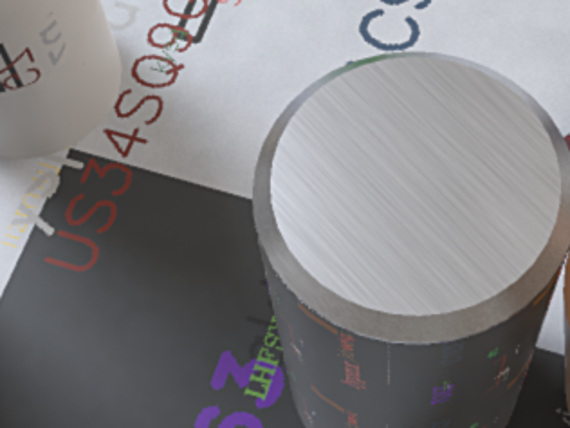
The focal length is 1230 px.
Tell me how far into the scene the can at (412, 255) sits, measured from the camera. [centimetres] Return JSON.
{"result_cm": 23.8}

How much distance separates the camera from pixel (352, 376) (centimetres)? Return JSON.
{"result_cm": 26.2}

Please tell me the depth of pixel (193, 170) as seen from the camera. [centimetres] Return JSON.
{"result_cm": 38.8}

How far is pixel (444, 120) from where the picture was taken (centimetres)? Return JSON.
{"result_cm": 25.0}

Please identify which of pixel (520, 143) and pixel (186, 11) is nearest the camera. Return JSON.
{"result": "pixel (520, 143)"}

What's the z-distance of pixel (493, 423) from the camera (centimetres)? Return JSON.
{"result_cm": 31.2}

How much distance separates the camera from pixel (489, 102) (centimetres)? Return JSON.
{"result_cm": 25.1}

